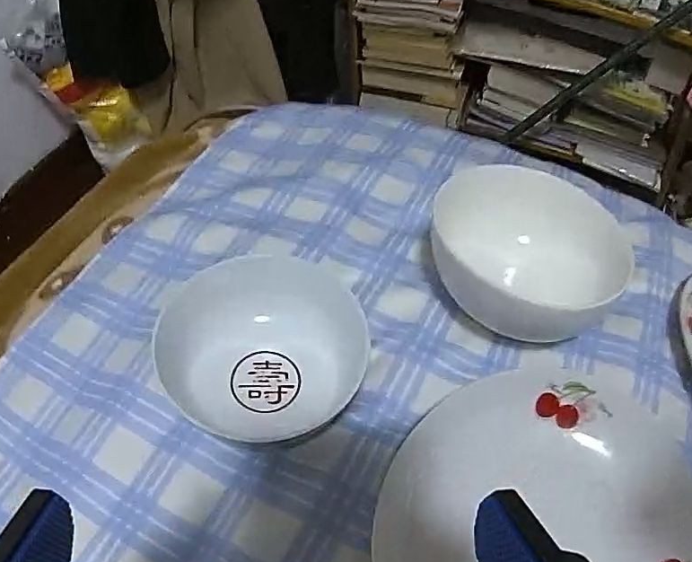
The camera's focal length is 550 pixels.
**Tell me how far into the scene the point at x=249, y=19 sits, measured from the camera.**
95.7 centimeters

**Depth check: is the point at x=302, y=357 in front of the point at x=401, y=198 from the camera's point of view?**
yes

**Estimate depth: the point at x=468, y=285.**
31.3 centimeters

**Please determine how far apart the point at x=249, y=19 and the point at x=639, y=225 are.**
80.9 centimeters

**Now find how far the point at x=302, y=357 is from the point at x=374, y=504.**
10.0 centimeters

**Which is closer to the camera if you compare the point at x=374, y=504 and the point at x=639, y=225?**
the point at x=374, y=504

